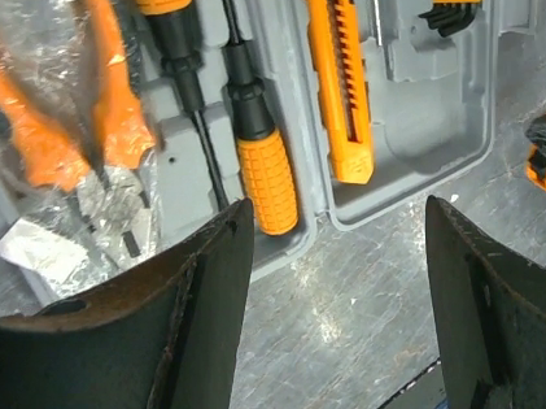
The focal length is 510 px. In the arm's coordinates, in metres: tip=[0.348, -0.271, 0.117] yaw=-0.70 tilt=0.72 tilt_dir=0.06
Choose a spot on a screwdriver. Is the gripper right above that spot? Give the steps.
Screwdriver: at (266, 169)
Spot straight below the gripper: (229, 127)
Offset right in the picture: about 0.013 m
Offset up in the picture: about -0.022 m
Picture right, in the arm's axes = (cos(yaw), sin(yaw)) = (cos(-0.70), sin(-0.70)) = (0.765, -0.644)
Picture up, in the arm's axes = (-sin(yaw), cos(yaw)) = (0.644, 0.765)
Move = offset right * picture right + offset up * picture up = 0.013 * (0.765, -0.644) + (-0.022) * (0.644, 0.765) = (-0.004, -0.025) m
Goal = tip + move = (0.348, -0.271) + (-0.004, -0.025) = (0.344, -0.296) m
Distance to move = sqrt((-0.004)^2 + (-0.025)^2) = 0.025 m
Lined up (within 0.02 m)? 0.025 >= 0.02, so no
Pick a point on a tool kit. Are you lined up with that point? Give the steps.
Tool kit: at (179, 24)
Spot straight below the gripper: (229, 127)
Offset right in the picture: about -0.018 m
Offset up in the picture: about 0.045 m
Picture right, in the arm's axes = (cos(yaw), sin(yaw)) = (cos(-0.70), sin(-0.70)) = (0.765, -0.644)
Picture up, in the arm's axes = (-sin(yaw), cos(yaw)) = (0.644, 0.765)
Move = offset right * picture right + offset up * picture up = -0.018 * (0.765, -0.644) + 0.045 * (0.644, 0.765) = (0.015, 0.046) m
Goal = tip + move = (0.348, -0.271) + (0.015, 0.046) = (0.363, -0.225) m
Distance to move = sqrt(0.015^2 + 0.046^2) = 0.048 m
Lined up (within 0.02 m)? 0.048 >= 0.02, so no
